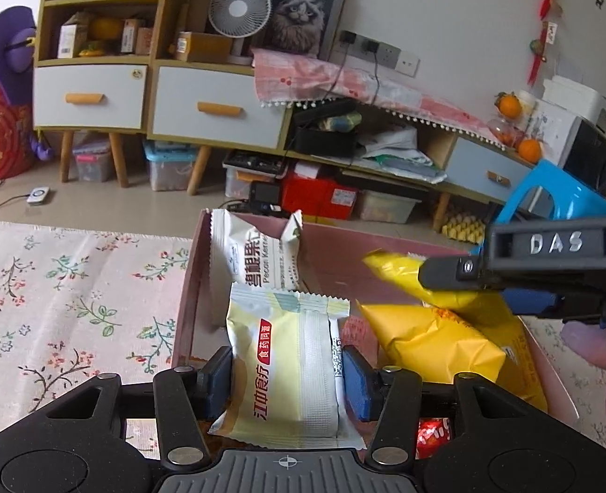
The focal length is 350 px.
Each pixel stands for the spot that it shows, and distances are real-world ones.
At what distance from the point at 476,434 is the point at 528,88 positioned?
1635 millimetres

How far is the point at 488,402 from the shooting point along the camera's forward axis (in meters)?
0.080

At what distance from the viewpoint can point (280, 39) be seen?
1.015m

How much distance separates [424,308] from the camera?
0.641ft

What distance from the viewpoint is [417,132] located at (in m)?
1.162

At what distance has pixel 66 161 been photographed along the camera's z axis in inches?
35.55

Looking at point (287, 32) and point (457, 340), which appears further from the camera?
point (287, 32)

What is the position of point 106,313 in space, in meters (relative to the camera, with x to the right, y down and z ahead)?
(-0.133, 0.044, 0.206)

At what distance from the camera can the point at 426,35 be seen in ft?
3.499

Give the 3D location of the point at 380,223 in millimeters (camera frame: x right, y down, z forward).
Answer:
(267, -80, 1189)

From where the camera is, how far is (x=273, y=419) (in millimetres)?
116

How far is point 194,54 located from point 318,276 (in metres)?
0.793

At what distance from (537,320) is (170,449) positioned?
1.350ft

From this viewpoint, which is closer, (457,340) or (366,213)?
(457,340)

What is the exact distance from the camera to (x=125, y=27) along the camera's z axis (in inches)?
31.77

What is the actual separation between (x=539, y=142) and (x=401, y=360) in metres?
1.428

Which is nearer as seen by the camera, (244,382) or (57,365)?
(244,382)
